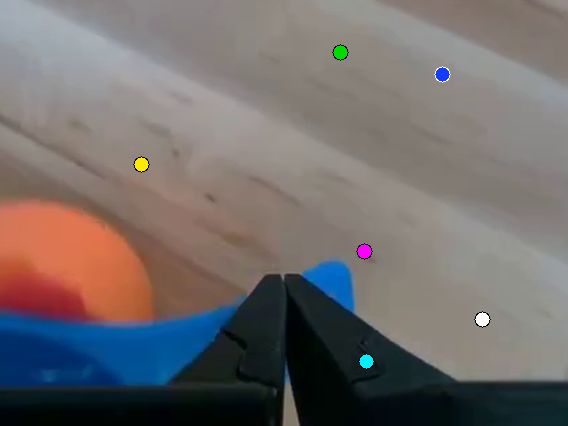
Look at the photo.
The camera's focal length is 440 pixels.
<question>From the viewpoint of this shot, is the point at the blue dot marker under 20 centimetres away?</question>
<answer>Yep</answer>
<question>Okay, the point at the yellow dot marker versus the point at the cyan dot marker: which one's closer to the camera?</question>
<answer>The point at the cyan dot marker</answer>
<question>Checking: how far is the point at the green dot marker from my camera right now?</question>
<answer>13.6 centimetres</answer>
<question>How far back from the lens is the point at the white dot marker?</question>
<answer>14.7 centimetres</answer>
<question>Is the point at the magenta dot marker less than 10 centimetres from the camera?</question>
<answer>Nope</answer>
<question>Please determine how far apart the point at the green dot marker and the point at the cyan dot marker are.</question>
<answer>10.0 centimetres</answer>
